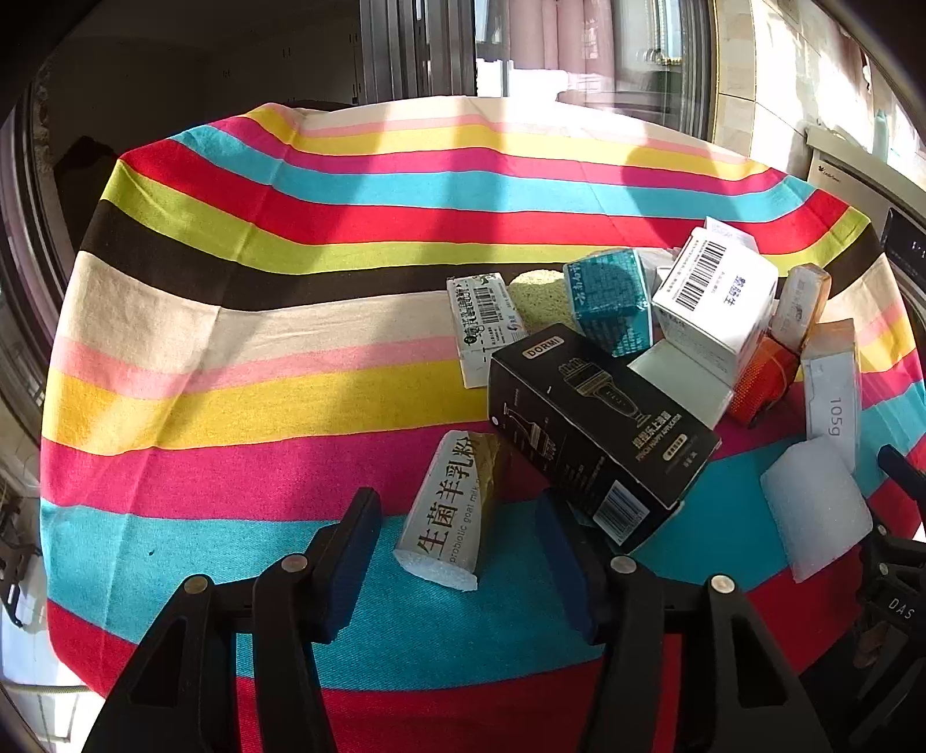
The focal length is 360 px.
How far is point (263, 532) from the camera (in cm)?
11.8
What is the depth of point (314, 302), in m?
0.239
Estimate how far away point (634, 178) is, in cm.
37.0
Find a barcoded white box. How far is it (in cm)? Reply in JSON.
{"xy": [715, 290], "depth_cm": 9.5}
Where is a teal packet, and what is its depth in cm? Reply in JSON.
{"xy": [610, 302], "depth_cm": 11.3}
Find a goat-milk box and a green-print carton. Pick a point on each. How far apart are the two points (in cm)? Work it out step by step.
Goat-milk box: at (448, 510), depth ≈ 10.6 cm
Green-print carton: at (483, 328), depth ≈ 16.5 cm
Difference in the image plane ≈ 6.9 cm
Depth difference = 16.5 - 10.6 = 5.9 cm
Distance = sqrt(difference in the image plane^2 + depth difference^2) = sqrt(6.9^2 + 5.9^2) = 9.1 cm
